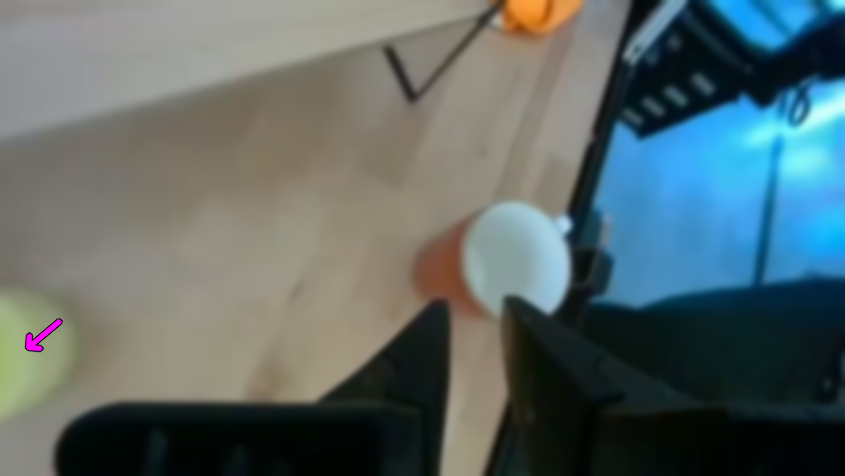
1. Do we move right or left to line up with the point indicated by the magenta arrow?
Left.
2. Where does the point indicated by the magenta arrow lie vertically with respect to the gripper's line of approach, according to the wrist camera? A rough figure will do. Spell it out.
Seven centimetres down.
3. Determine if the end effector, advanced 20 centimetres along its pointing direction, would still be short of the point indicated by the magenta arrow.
No.
